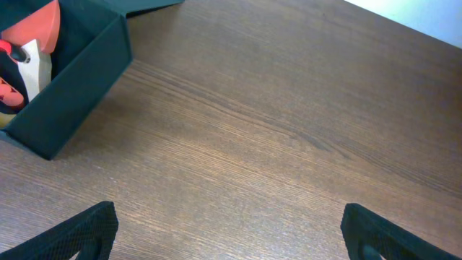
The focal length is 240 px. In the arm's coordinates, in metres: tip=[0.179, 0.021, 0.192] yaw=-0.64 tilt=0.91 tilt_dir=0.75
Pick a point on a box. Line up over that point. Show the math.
Box: at (92, 57)
Spot straight below the gripper: (189, 235)
Gap right in the picture ≈ -0.131 m
Gap up in the picture ≈ 0.181 m
Picture right, in the arm's axes = (cos(yaw), sin(yaw)) = (cos(-0.64), sin(-0.64)) = (0.802, -0.597)
Picture up, in the arm's axes = (-sin(yaw), cos(yaw)) = (0.597, 0.802)
Move = gap right × picture right + gap up × picture up = -0.131 × (0.802, -0.597) + 0.181 × (0.597, 0.802) = (0.003, 0.223) m
Goal = tip + move = (0.179, 0.021) + (0.003, 0.223) = (0.182, 0.244) m
Length of the move = √(0.003² + 0.223²) = 0.223 m
Lined up already (within 0.02 m)? 0.223 ≥ 0.02, so no
